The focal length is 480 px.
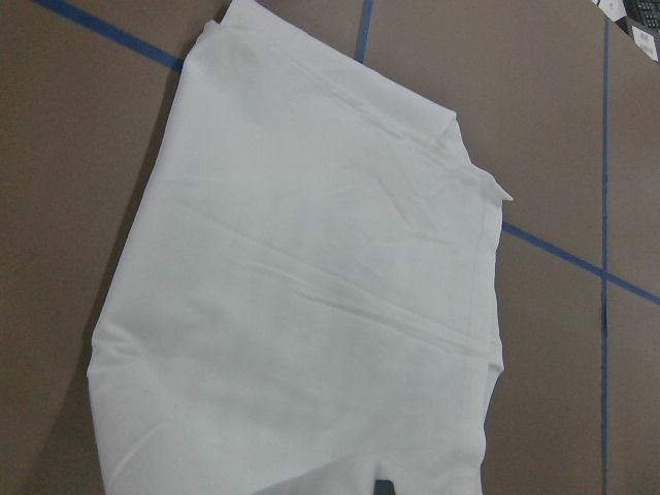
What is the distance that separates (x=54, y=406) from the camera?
266 millimetres

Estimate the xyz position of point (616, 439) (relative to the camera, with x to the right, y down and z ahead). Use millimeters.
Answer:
(326, 216, 545)

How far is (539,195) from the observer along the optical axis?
1.792 feet

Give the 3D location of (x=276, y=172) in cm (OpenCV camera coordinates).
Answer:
(-4.1, -5.9, 36.3)

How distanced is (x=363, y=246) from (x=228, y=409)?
16.4 centimetres

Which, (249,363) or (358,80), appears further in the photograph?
(358,80)

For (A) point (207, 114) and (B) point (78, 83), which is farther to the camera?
(A) point (207, 114)

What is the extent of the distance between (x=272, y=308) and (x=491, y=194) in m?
0.271

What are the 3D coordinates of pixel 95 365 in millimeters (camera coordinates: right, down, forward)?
(-137, 67, 279)

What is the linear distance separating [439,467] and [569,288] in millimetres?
272

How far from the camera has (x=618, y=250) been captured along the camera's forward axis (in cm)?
61.8

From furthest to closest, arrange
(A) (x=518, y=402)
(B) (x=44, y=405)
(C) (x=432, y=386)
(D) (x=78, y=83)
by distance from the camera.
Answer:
1. (A) (x=518, y=402)
2. (C) (x=432, y=386)
3. (D) (x=78, y=83)
4. (B) (x=44, y=405)

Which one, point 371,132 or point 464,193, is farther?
point 464,193

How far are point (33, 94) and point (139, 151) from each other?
0.066m

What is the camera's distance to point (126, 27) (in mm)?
323

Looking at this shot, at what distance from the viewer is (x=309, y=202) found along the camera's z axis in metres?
0.375

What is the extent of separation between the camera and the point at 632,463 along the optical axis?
0.555 m

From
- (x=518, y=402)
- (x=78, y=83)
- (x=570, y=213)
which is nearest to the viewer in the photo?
(x=78, y=83)

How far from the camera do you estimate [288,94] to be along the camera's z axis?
0.381m

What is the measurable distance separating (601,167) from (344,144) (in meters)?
0.414

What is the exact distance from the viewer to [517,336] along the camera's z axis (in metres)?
0.484

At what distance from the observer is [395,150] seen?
433mm

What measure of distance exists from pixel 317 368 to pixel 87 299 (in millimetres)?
162
